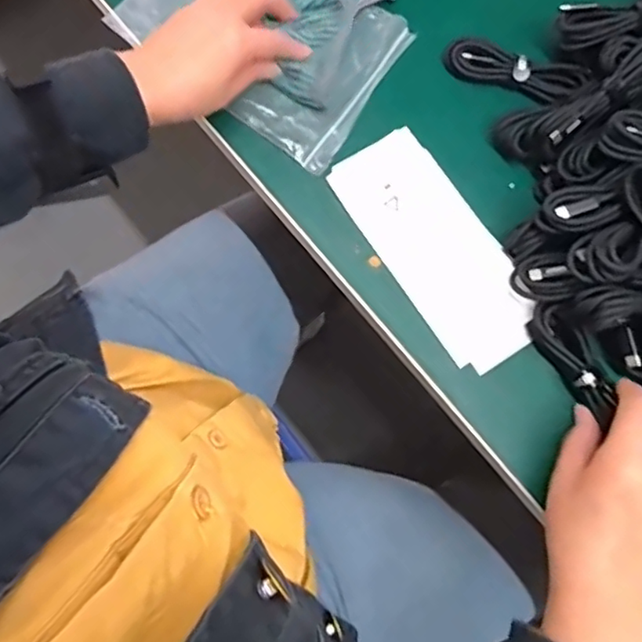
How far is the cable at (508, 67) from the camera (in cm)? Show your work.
Edges: (443, 54), (580, 90)
True size: about 11.1 cm
Size in the image = sqrt((580 - 443)^2 + (90 - 54)^2) = 142 px
Focal length: about 590 px
Depth = focal length * true size / size in the image = 590 * 11.1 / 142 = 46.1 cm
